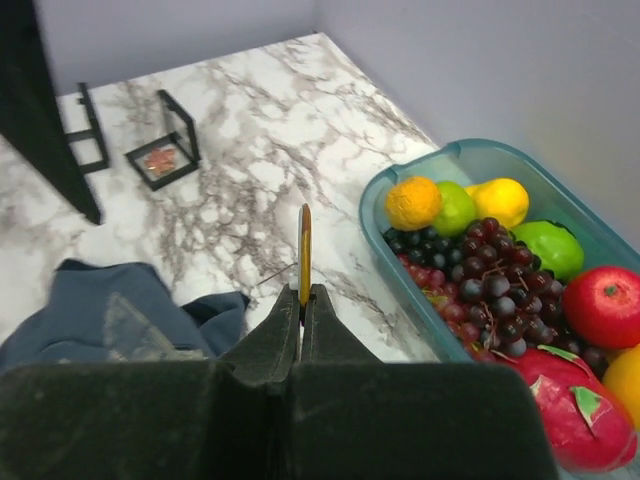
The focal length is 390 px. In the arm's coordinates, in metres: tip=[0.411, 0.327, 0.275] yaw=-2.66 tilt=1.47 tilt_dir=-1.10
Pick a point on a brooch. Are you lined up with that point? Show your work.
Brooch: at (304, 244)
Spot straight below the gripper: (306, 293)
Gap right in the image: about -0.003 m
Gap up in the image: about 0.007 m
Image right, in the arm's axes = (cos(yaw), sin(yaw)) = (cos(-2.66), sin(-2.66)) = (-0.886, -0.463)
Image up, in the arm's axes = (-sin(yaw), cos(yaw)) = (0.463, -0.886)
Move = gap right * image right + gap up * image up = -0.003 * (-0.886, -0.463) + 0.007 * (0.463, -0.886) = (0.006, -0.005) m
New position = tip + move = (0.411, 0.327) + (0.006, -0.005) = (0.417, 0.322) m
Distance to move = sqrt(0.006^2 + (-0.005)^2) = 0.008 m
Lined up (within 0.02 m)? 0.008 < 0.02, so yes
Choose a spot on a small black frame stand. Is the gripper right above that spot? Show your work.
Small black frame stand: at (166, 150)
Spot straight below the gripper: (306, 293)
Gap right in the image: about -0.162 m
Gap up in the image: about 0.317 m
Image right, in the arm's axes = (cos(yaw), sin(yaw)) = (cos(-2.66), sin(-2.66)) = (-0.886, -0.463)
Image up, in the arm's axes = (-sin(yaw), cos(yaw)) = (0.463, -0.886)
Move = gap right * image right + gap up * image up = -0.162 * (-0.886, -0.463) + 0.317 * (0.463, -0.886) = (0.290, -0.206) m
New position = tip + move = (0.411, 0.327) + (0.290, -0.206) = (0.701, 0.121) m
Distance to move = sqrt(0.290^2 + (-0.206)^2) = 0.356 m
Lined up (within 0.02 m)? 0.356 >= 0.02, so no
